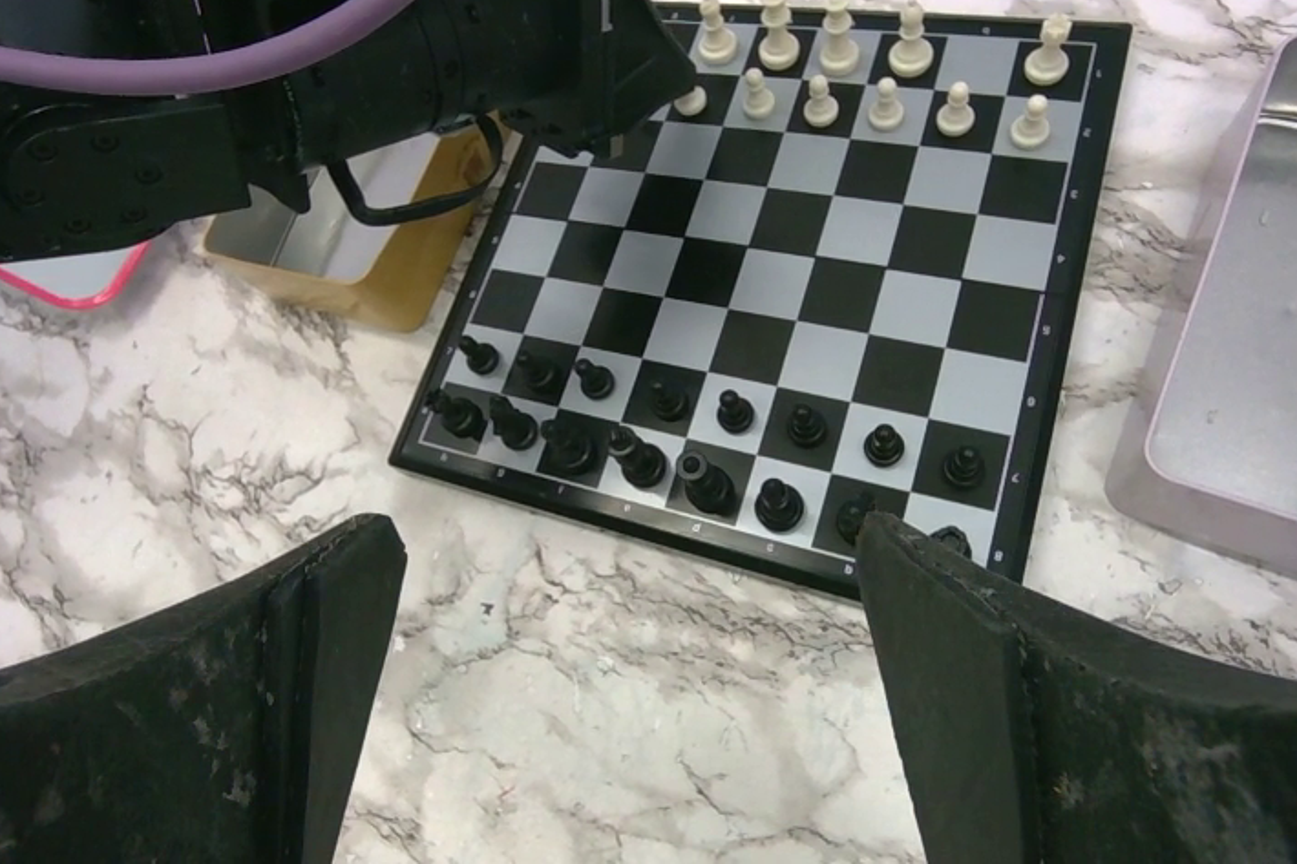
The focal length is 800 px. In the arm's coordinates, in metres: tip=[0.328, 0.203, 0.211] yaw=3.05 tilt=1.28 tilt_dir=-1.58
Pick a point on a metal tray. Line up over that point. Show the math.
Metal tray: at (1270, 453)
Where the gripper would land: (763, 654)
Gap right in the image ≈ 0.198 m
Gap up in the image ≈ 0.065 m
Image right, in the arm's axes = (cos(yaw), sin(yaw)) = (cos(3.05), sin(3.05)) = (-0.996, 0.091)
Image up, in the arm's axes = (-sin(yaw), cos(yaw)) = (-0.091, -0.996)
Move = gap right * image right + gap up * image up = 0.198 * (-0.996, 0.091) + 0.065 * (-0.091, -0.996) = (-0.203, -0.047) m
Target = tip + move = (0.328, 0.203) + (-0.203, -0.047) = (0.125, 0.156) m
Length of the move = sqrt((-0.203)^2 + (-0.047)^2) = 0.208 m
Already lined up (within 0.02 m)? 0.208 >= 0.02, so no
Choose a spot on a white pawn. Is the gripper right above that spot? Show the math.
White pawn: at (958, 115)
Where the gripper would land: (763, 654)
Gap right in the image ≈ 0.106 m
Gap up in the image ≈ 0.226 m
Image right, in the arm's axes = (cos(yaw), sin(yaw)) = (cos(3.05), sin(3.05)) = (-0.996, 0.091)
Image up, in the arm's axes = (-sin(yaw), cos(yaw)) = (-0.091, -0.996)
Move = gap right * image right + gap up * image up = 0.106 * (-0.996, 0.091) + 0.226 * (-0.091, -0.996) = (-0.126, -0.215) m
Target = tip + move = (0.328, 0.203) + (-0.126, -0.215) = (0.202, -0.012) m
Length of the move = sqrt((-0.126)^2 + (-0.215)^2) = 0.249 m
Lined up (within 0.02 m)? 0.249 >= 0.02, so no
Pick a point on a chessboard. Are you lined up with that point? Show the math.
Chessboard: at (753, 351)
Where the gripper would land: (763, 654)
Gap right in the image ≈ 0.006 m
Gap up in the image ≈ 0.126 m
Image right, in the arm's axes = (cos(yaw), sin(yaw)) = (cos(3.05), sin(3.05)) = (-0.996, 0.091)
Image up, in the arm's axes = (-sin(yaw), cos(yaw)) = (-0.091, -0.996)
Move = gap right * image right + gap up * image up = 0.006 * (-0.996, 0.091) + 0.126 * (-0.091, -0.996) = (-0.017, -0.125) m
Target = tip + move = (0.328, 0.203) + (-0.017, -0.125) = (0.311, 0.078) m
Length of the move = sqrt((-0.017)^2 + (-0.125)^2) = 0.126 m
Lined up (within 0.02 m)? 0.126 >= 0.02, so no
